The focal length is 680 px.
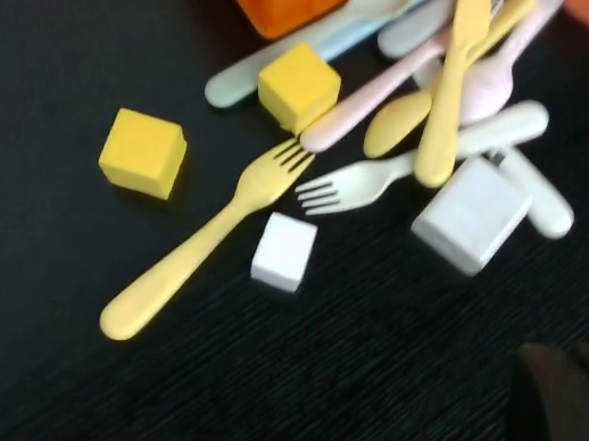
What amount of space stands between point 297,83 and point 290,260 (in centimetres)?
10.8

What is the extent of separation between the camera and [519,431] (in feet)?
0.351

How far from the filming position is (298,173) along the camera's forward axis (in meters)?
0.416

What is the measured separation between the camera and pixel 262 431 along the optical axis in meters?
0.374

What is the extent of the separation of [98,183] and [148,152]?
0.048 m

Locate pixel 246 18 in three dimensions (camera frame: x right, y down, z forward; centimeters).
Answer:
(-3.1, -13.2, 44.9)

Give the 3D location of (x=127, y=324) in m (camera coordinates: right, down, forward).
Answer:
(-0.091, 0.057, 0.376)

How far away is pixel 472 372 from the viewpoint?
15.28 inches

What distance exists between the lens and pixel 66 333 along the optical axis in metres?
0.388

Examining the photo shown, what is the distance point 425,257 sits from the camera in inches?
16.00

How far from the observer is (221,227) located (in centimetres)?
40.3

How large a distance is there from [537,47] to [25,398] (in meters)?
0.384

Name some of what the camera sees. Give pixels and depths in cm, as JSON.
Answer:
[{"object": "yellow fork", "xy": [202, 241], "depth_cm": 39.8}]

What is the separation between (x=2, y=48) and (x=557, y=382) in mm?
426

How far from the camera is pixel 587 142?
1.446ft
